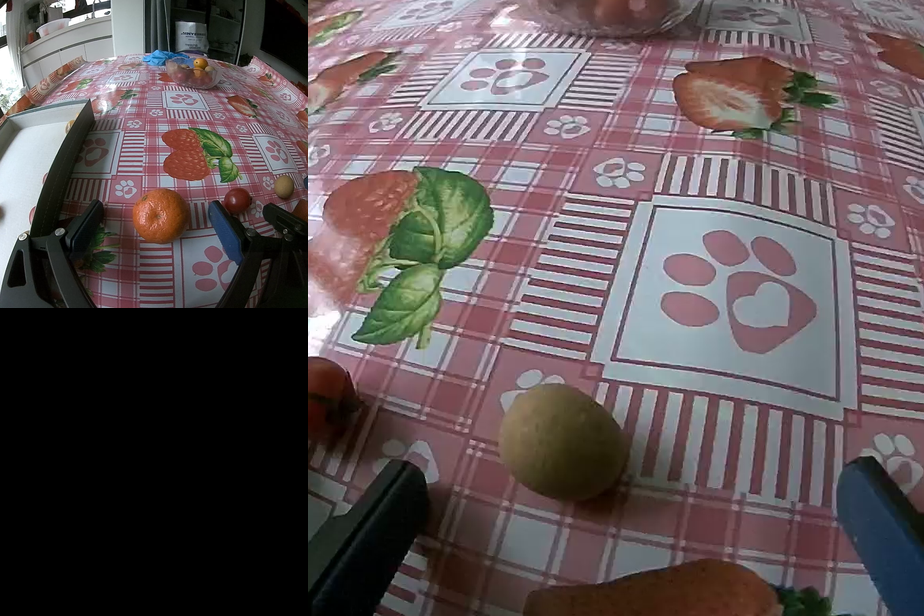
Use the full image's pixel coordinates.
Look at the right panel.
Checking: how far is the tan fruit at (563,441) from my camera right now? A rough figure will do.
approx. 0.10 meters
How far from the tan fruit at (563,441) is the tomato at (314,386)? A rough figure will do.
approx. 0.07 meters
How much is the width of the tan fruit at (563,441)? A rough figure will do.
approx. 0.03 meters
Estimate how far from the lens the tomato at (314,386) is. A rough figure will do.
approx. 0.11 meters
